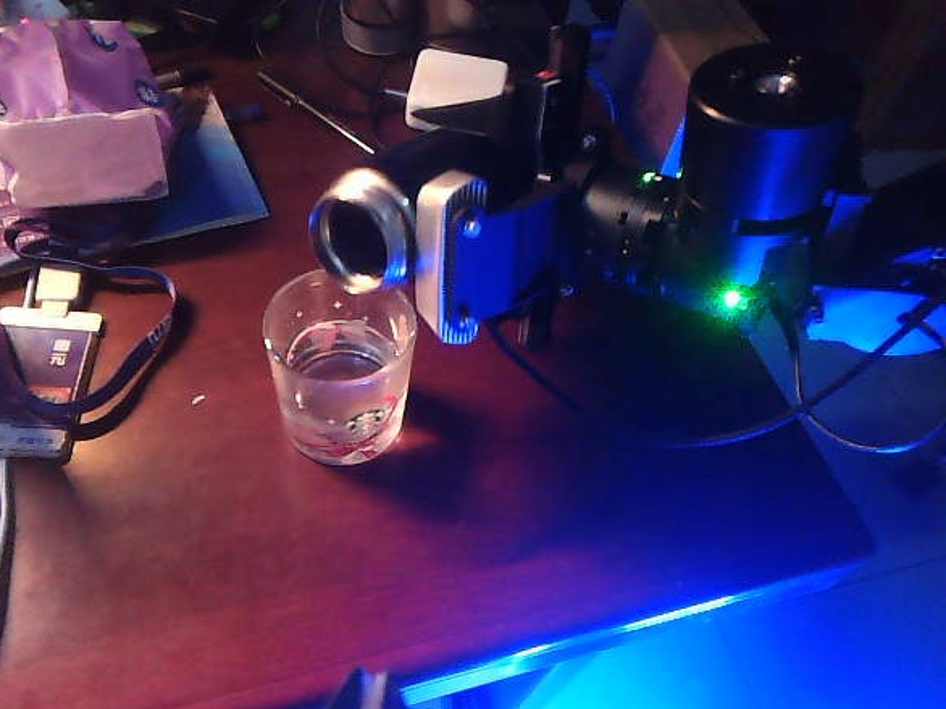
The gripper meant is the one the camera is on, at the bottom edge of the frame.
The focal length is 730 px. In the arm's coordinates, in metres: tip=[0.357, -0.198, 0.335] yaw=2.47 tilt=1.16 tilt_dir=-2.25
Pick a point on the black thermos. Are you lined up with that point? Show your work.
Black thermos: at (399, 218)
Spot straight below the gripper: below the picture
Offset right in the picture ≈ -0.010 m
Offset up in the picture ≈ 0.226 m
Picture right, in the arm's axes = (cos(yaw), sin(yaw)) = (cos(2.47), sin(2.47)) = (-0.783, 0.622)
Picture up, in the arm's axes = (-sin(yaw), cos(yaw)) = (-0.622, -0.783)
Move = offset right × picture right + offset up × picture up = -0.010 × (-0.783, 0.622) + 0.226 × (-0.622, -0.783) = (-0.133, -0.183) m
Target = tip + move = (0.357, -0.198) + (-0.133, -0.183) = (0.224, -0.381) m
Length of the move = √((-0.133)² + (-0.183)²) = 0.226 m
Lined up (within 0.02 m)? 0.226 ≥ 0.02, so no
